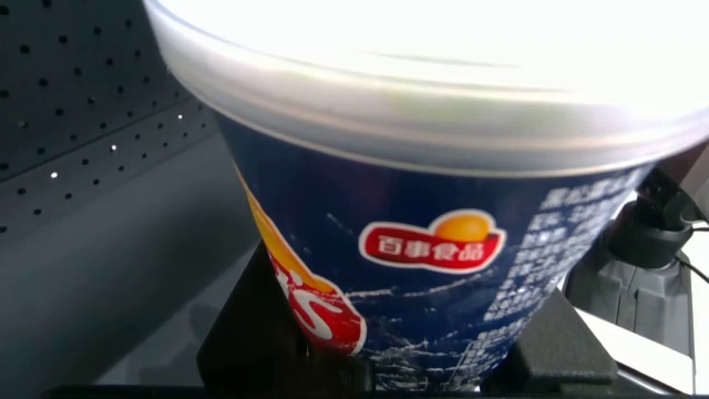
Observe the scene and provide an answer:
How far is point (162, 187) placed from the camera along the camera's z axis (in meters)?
0.347

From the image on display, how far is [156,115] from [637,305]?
0.600 meters

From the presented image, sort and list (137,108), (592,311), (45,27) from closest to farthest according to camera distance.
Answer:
(45,27), (137,108), (592,311)

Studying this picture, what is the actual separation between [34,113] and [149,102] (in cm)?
8.7

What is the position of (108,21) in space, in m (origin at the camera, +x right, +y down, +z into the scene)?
(-0.191, -0.142, 0.278)

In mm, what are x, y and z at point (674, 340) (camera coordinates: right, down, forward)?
(378, 161, 424)

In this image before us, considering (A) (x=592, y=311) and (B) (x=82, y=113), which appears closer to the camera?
(B) (x=82, y=113)

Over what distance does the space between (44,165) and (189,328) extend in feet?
0.594

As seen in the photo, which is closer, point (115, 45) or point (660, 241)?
point (115, 45)

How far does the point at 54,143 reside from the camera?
0.944 ft

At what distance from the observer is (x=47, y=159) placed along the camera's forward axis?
11.37 inches

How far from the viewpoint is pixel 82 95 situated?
28.9cm

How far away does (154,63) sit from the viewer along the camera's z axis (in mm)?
325

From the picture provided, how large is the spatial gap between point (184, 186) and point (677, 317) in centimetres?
59.7

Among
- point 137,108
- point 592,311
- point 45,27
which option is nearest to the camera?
point 45,27

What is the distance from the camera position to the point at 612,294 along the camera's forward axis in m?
0.463

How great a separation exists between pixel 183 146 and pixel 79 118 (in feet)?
0.337

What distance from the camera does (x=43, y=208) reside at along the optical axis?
0.990 feet

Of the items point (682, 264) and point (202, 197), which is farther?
point (682, 264)

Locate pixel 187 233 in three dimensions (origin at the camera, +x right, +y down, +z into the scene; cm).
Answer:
(-14.4, 2.5, 31.3)

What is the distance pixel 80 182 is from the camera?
1.041ft

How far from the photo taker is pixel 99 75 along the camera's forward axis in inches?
11.48

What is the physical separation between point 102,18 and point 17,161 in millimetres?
127
